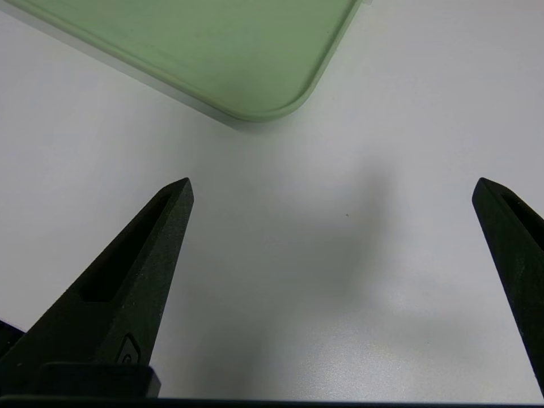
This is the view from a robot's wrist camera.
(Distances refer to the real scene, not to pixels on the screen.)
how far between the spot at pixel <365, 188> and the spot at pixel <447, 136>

It's about 61 mm.

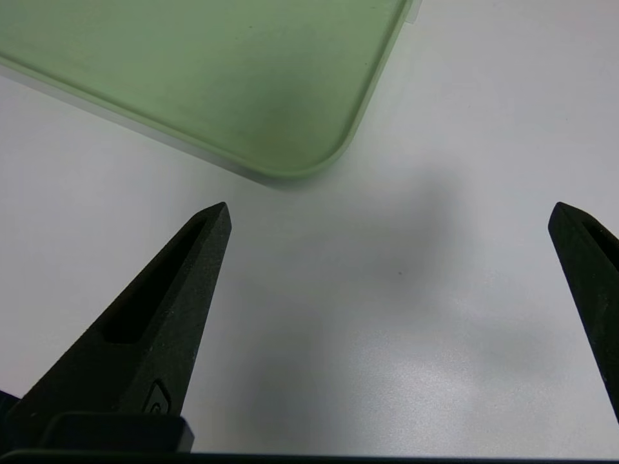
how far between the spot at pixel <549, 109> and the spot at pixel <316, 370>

It's about 184 mm.

